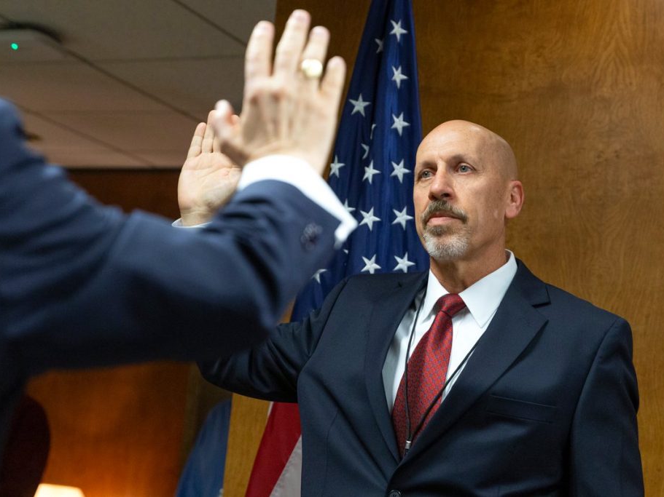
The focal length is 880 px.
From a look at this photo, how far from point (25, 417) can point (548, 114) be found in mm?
2978

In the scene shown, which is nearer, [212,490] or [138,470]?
[212,490]

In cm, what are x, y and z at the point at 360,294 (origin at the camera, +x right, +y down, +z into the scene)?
(7, 11, 218)

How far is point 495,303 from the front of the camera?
2.07 m

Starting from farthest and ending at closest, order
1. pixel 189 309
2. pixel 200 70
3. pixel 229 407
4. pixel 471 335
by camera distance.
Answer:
pixel 229 407 → pixel 200 70 → pixel 471 335 → pixel 189 309

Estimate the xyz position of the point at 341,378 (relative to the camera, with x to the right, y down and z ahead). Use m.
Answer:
(0.02, 0.29, 1.96)

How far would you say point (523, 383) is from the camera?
1818mm

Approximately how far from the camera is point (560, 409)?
178 centimetres

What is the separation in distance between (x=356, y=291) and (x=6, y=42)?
2751 millimetres

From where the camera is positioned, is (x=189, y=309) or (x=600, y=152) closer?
(x=189, y=309)

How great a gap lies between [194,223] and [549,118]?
1.68m

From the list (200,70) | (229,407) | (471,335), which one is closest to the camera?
(471,335)

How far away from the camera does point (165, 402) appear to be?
6.24 meters

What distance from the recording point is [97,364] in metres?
0.75

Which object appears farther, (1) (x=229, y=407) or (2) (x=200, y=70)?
(1) (x=229, y=407)

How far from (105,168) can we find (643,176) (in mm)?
4836

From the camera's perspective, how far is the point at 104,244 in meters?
0.70

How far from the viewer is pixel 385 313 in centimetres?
207

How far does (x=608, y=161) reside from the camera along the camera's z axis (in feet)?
9.15

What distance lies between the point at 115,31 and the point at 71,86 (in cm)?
87

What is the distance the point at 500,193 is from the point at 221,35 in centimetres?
212

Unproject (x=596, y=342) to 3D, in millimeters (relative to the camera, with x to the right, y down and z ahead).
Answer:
(560, 199, 1868)

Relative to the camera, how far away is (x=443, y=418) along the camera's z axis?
1.79m
